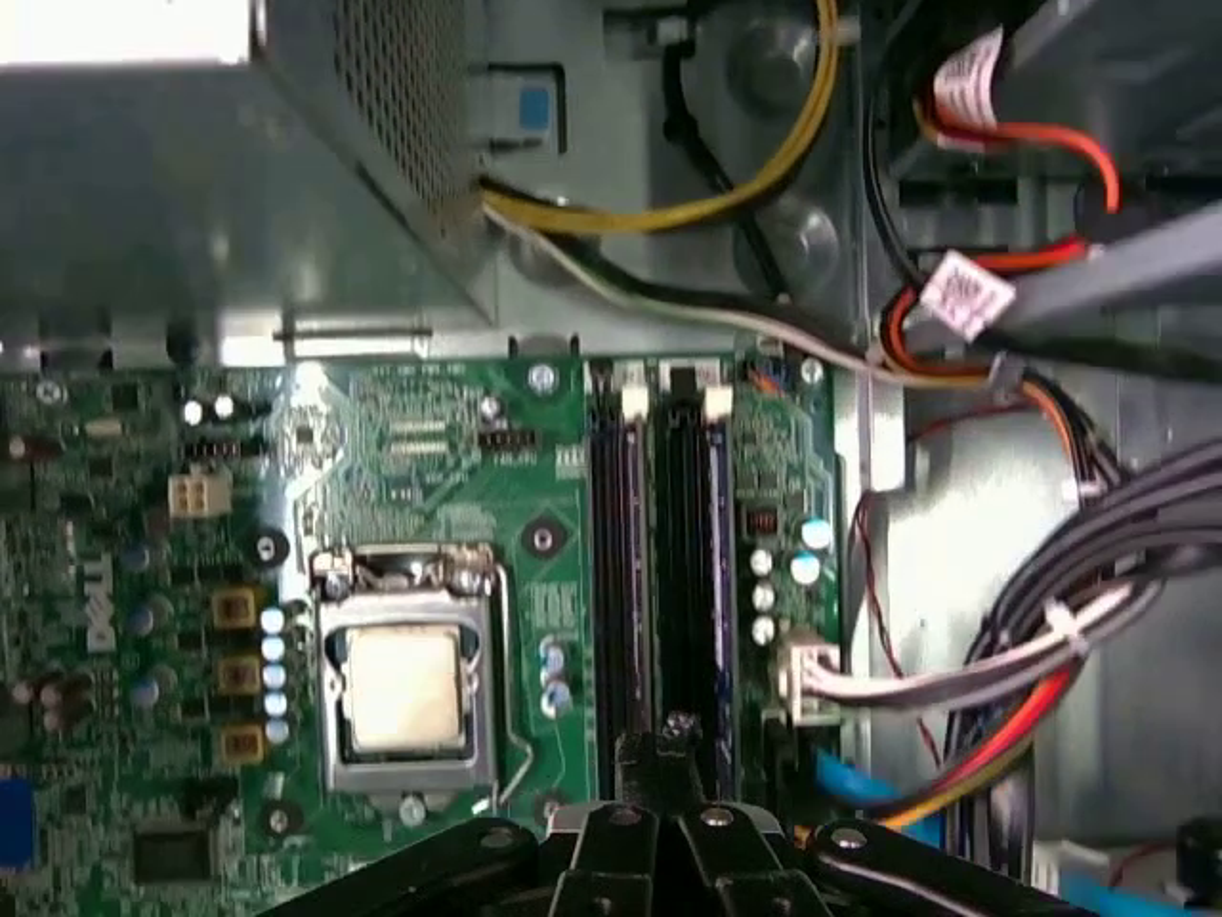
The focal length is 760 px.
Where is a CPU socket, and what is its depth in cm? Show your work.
Location: (405, 612)
Endpoints: (407, 545), (421, 789)
Span in pixels = √((421 - 407)² + (789 - 545)²) = 244 px
True span ≈ 6.6 cm
Depth = focal length · true span / span in pixels = 760 · 6.6 / 244 = 20.6 cm
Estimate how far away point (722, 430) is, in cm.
18.7
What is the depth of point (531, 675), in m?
0.21
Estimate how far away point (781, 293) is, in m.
0.21
